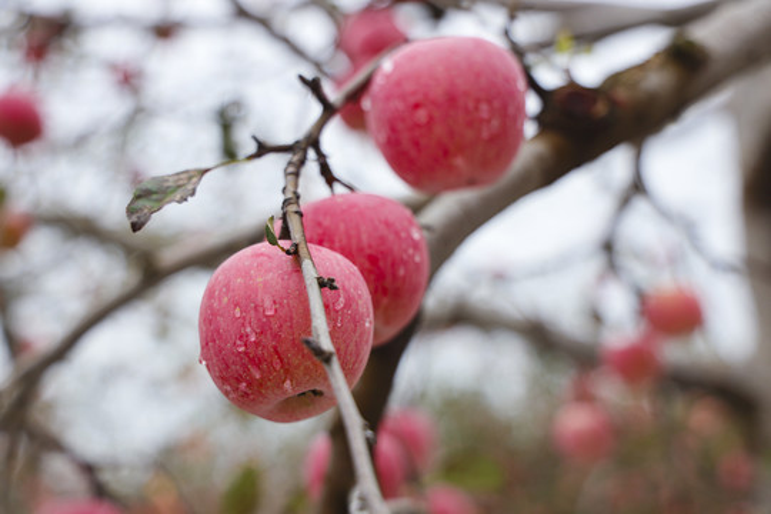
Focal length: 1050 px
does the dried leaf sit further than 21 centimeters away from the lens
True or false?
True
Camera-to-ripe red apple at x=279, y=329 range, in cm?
Roughly 46.1 centimeters.
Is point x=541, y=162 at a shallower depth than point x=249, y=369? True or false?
False
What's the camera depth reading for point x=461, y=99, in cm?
Roughly 58.6 centimeters.
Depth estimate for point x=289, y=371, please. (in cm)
Close to 46.6 centimeters.
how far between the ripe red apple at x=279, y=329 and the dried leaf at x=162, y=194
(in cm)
Estimated: 9.6 centimeters.
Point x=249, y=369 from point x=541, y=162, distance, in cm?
Somewhere around 30.7 centimeters.
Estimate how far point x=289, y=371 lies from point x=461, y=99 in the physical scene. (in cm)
I'd say 20.2 centimeters.
